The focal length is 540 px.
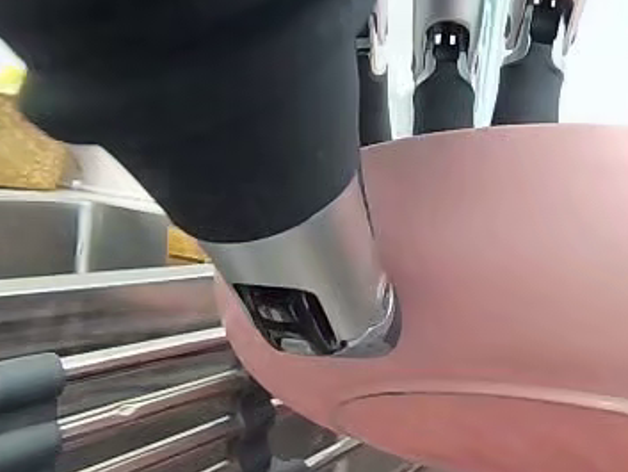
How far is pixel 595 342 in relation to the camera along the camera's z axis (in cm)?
8.4

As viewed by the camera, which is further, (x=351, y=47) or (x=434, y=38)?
(x=434, y=38)

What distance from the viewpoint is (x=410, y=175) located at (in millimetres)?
91

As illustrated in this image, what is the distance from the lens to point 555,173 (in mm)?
81

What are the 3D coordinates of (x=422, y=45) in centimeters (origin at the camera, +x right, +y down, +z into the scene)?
(3.2, -5.6, 15.5)

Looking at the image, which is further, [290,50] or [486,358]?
[486,358]

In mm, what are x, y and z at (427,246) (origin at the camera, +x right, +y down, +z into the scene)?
(20, 2, 93)

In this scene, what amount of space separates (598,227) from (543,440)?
7.4 cm

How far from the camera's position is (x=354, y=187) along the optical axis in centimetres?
7.3

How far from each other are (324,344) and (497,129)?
0.045 m

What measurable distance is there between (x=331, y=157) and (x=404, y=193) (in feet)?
0.100

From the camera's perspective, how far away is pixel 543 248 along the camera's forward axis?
0.084 m

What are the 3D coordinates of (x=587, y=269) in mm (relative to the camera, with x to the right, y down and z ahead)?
(44, 5, 82)

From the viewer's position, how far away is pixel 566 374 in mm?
89

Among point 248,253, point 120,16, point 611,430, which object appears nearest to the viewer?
point 120,16

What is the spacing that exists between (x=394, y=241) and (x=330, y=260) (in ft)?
0.072

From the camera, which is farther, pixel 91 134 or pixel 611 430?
pixel 611 430

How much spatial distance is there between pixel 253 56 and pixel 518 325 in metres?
0.064

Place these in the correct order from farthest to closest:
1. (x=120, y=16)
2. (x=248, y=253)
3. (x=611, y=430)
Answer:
(x=611, y=430) > (x=248, y=253) > (x=120, y=16)

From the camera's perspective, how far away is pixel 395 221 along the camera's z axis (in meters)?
0.094

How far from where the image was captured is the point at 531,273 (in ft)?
0.281

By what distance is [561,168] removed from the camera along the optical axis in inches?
3.16

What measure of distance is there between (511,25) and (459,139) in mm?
70
